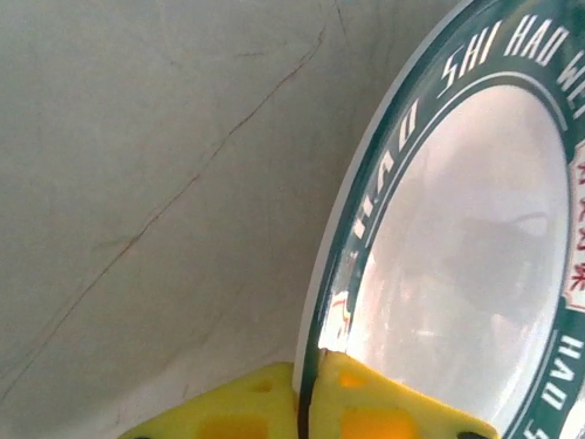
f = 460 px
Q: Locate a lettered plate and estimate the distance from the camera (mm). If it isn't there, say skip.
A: 468,234, 145 millimeters
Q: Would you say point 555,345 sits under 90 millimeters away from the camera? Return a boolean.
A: false
